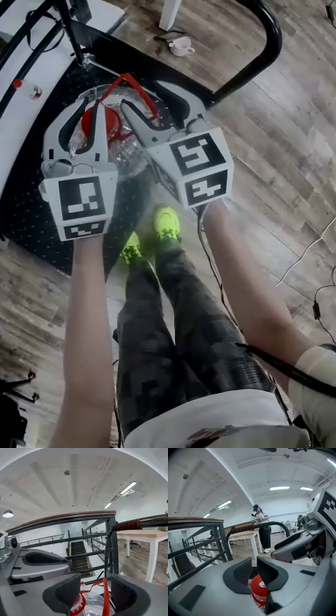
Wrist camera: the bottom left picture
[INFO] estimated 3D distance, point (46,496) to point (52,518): 16.4ft
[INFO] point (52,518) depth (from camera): 2.1ft
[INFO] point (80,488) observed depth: 13.0ft
